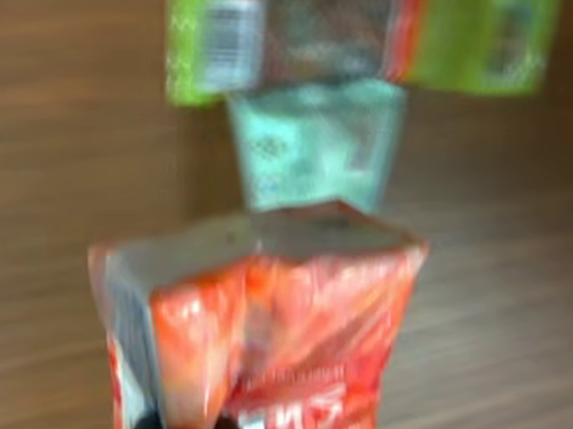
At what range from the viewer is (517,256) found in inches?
14.63

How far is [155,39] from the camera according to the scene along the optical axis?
9.85 inches

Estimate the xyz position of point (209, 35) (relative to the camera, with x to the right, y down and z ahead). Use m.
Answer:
(-0.034, -0.078, 0.248)

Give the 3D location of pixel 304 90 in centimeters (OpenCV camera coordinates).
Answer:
(0.7, -5.6, 26.2)

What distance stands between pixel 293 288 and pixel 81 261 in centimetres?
20.4

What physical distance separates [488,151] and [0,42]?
0.847ft

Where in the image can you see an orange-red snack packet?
(286, 356)

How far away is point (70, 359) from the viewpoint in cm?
28.1

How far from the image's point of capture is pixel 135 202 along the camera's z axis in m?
0.27

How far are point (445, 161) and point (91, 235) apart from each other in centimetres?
19.4

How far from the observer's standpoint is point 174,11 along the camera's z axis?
25.0cm

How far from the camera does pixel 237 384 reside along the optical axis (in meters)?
0.09

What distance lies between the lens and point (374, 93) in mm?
279

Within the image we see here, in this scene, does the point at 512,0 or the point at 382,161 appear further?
the point at 382,161

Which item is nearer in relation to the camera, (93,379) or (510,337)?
(93,379)

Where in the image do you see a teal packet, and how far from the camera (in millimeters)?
(318, 140), 265 millimeters

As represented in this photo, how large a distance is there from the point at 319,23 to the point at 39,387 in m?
0.23

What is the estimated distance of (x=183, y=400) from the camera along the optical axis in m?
0.08

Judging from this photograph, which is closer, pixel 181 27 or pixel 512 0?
pixel 181 27
